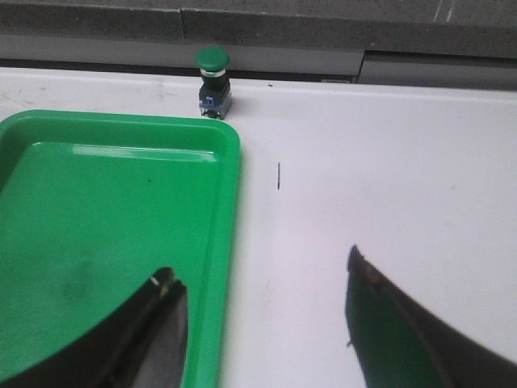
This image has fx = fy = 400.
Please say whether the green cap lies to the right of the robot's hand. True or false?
false

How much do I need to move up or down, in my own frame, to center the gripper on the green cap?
up 4.7 centimeters

